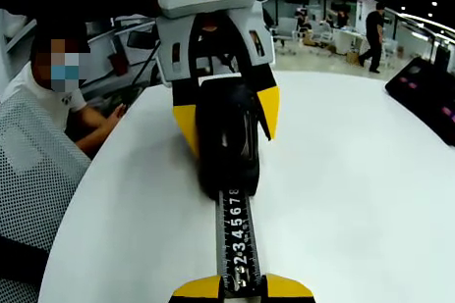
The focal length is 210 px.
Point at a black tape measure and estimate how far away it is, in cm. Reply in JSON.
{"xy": [239, 269], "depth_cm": 11.9}
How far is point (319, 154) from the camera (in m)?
0.21
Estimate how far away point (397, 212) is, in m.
0.15
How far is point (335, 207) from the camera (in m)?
0.16
